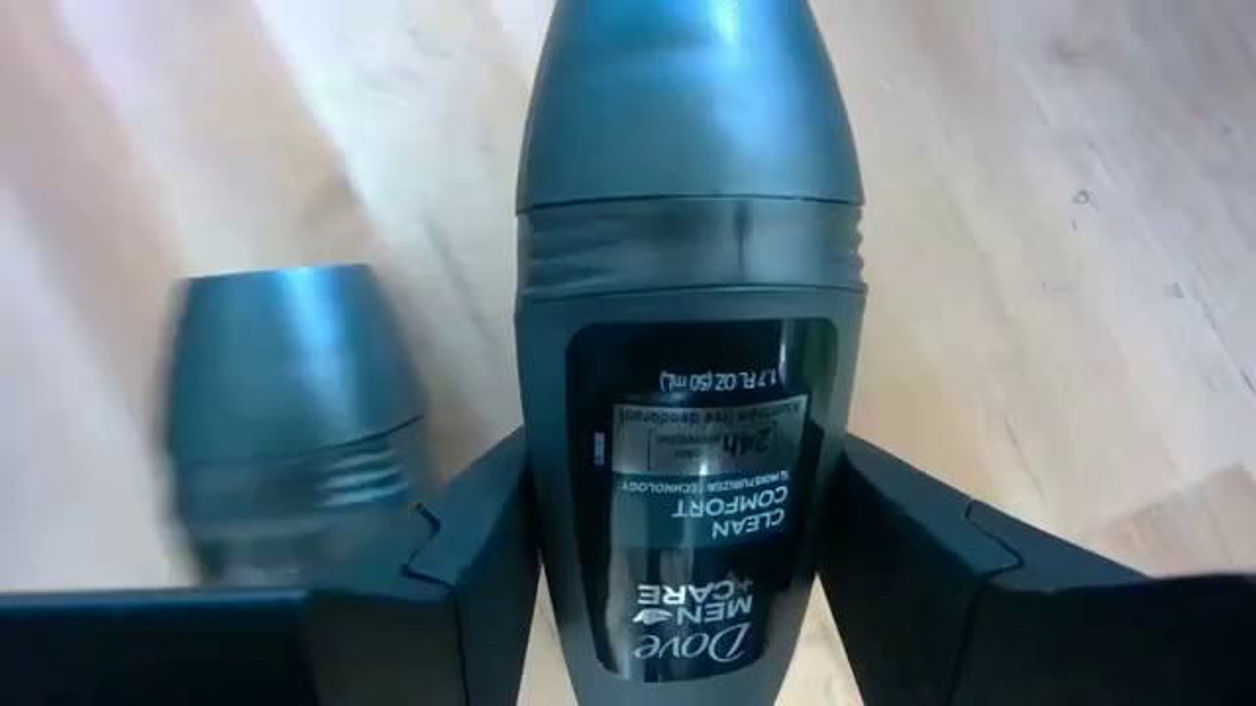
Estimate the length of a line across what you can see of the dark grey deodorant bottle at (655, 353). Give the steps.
Physical span ≈ 4.3 cm
Opposite edges: (519, 353), (856, 353)
Span in the image = 856 − 519 = 337 px
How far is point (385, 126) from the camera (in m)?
0.139
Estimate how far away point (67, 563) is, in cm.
15.0
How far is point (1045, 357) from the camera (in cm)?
12.6
